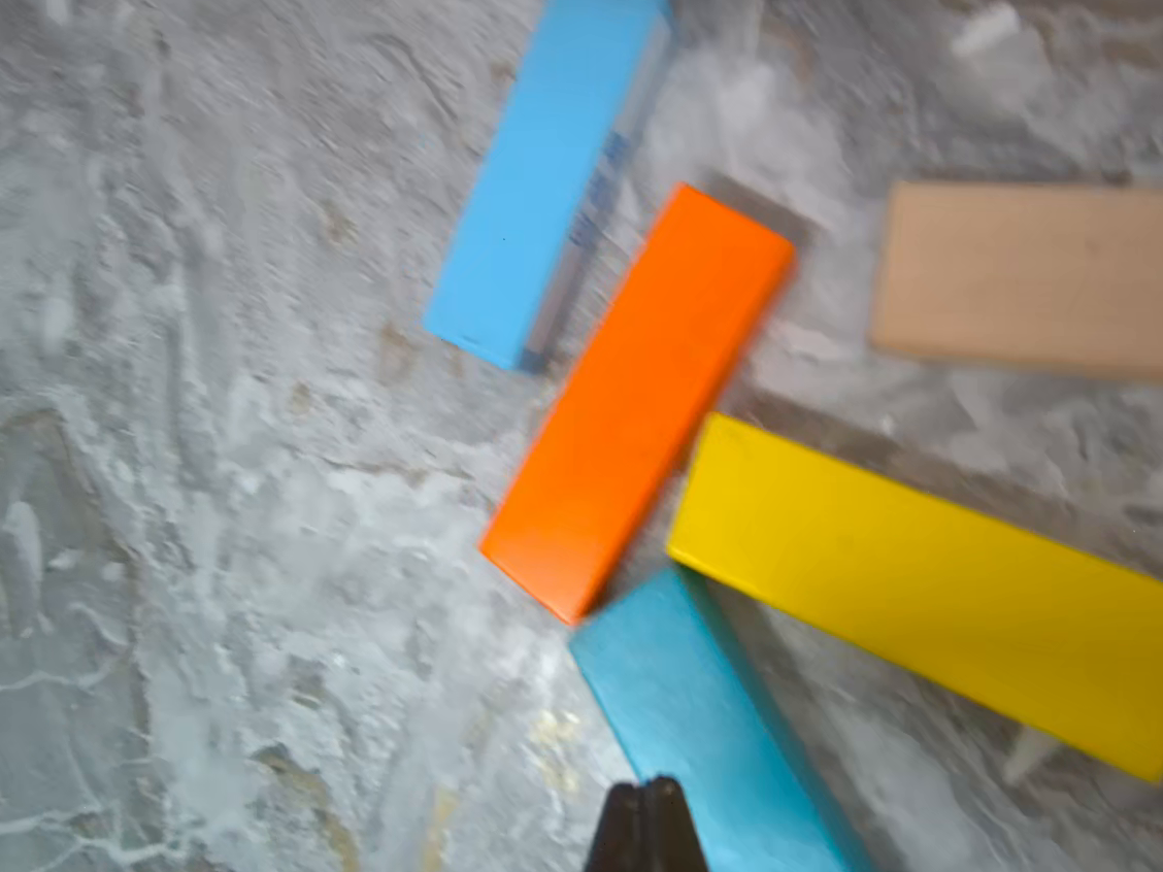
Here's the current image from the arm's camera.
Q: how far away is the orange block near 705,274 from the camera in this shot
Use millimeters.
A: The depth is 146 millimeters.
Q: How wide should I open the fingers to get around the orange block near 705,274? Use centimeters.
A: 3.0 centimeters, roughly.
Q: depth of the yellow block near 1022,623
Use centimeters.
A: Depth: 12.1 centimeters.
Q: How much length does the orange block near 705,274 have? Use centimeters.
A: 8.8 centimeters.
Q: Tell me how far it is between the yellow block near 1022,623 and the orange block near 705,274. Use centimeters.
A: I'd say 8.6 centimeters.
